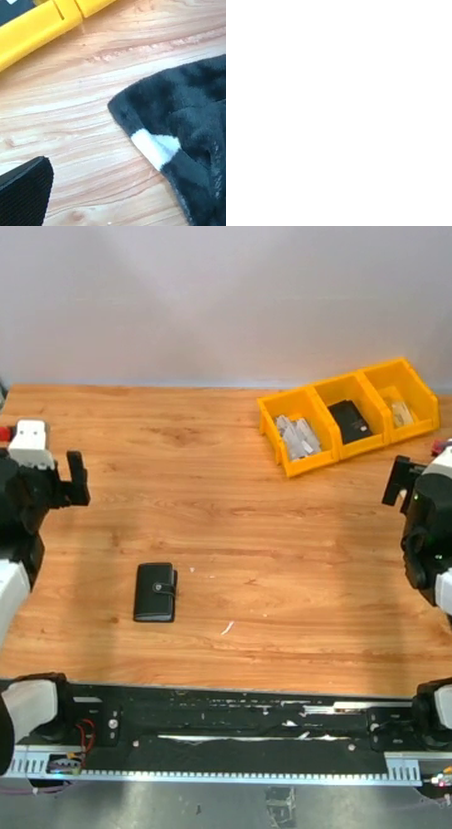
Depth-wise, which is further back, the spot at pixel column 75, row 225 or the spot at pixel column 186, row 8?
spot at pixel column 186, row 8
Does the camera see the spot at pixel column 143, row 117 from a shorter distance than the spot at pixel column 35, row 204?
nope
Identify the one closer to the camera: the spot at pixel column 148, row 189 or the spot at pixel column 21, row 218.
spot at pixel column 21, row 218
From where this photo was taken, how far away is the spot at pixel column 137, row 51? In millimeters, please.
362
